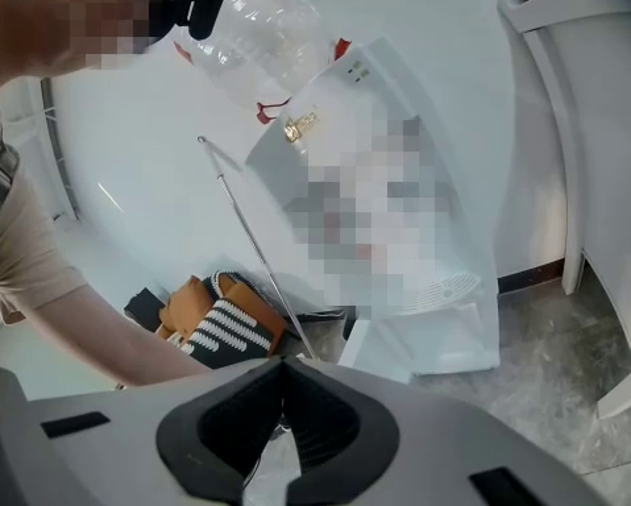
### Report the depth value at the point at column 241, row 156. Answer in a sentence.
Its depth is about 0.609 m.

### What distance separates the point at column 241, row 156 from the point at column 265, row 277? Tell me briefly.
About 0.655 m apart.

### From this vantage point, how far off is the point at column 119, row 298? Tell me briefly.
2.008 m from the camera.

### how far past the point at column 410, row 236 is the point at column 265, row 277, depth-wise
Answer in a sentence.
Depth difference is 0.735 m.

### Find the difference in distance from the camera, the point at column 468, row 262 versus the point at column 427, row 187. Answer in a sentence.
That's about 0.054 m.

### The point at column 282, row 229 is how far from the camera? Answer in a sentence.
The depth is 0.781 m.

